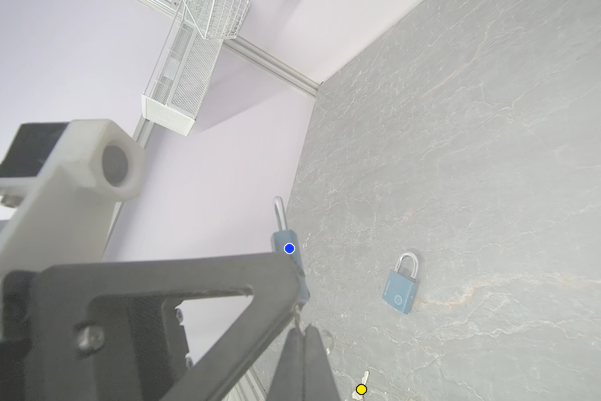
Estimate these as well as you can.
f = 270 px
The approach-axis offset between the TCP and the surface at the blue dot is 0.8 in.
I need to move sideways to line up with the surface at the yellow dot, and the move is 2.9 in right.
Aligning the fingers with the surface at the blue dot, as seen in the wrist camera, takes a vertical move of 0.9 in up.
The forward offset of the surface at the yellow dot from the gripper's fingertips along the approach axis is 5.1 in.
